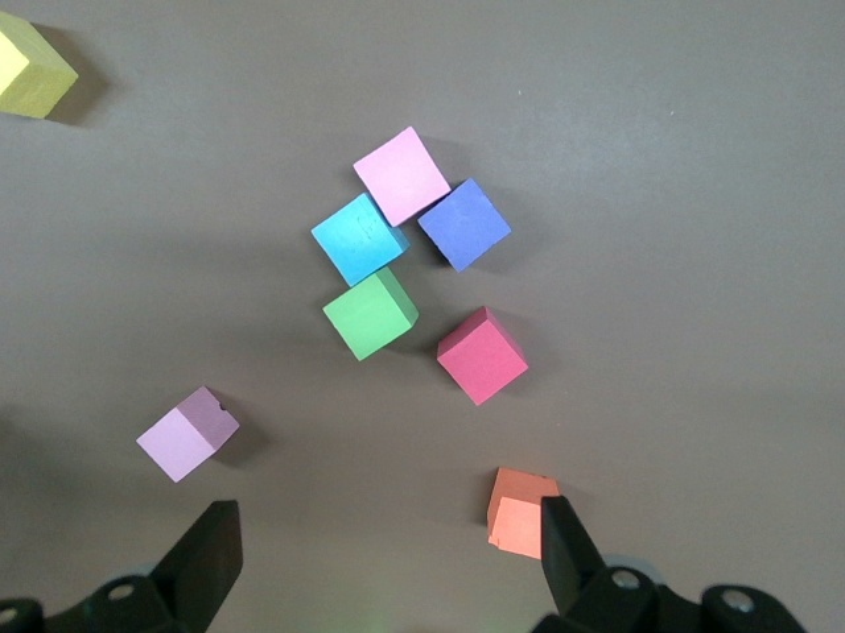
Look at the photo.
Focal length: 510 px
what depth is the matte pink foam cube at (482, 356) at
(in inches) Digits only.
18.2
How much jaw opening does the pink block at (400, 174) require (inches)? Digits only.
2.3
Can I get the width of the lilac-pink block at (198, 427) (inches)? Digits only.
2.3
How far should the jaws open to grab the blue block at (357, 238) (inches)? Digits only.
2.4
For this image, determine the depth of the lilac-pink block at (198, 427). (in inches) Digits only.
20.0
